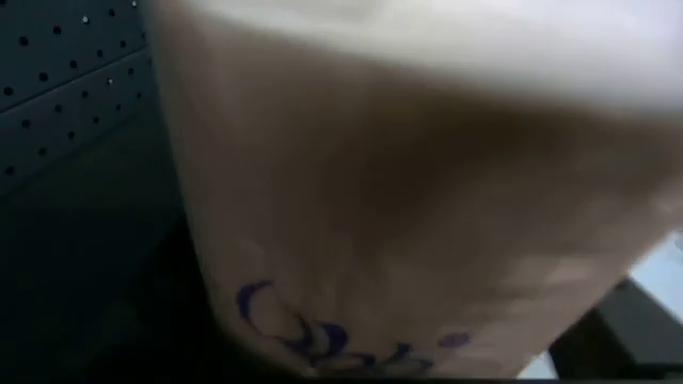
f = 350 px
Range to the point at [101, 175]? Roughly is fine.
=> 289 mm
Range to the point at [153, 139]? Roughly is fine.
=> 332 mm
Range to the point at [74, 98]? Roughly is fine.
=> 291 mm
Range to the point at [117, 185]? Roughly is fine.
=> 285 mm
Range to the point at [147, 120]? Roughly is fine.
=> 350 mm
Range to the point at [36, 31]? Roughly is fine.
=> 258 mm
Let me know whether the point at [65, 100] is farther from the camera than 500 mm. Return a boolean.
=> false
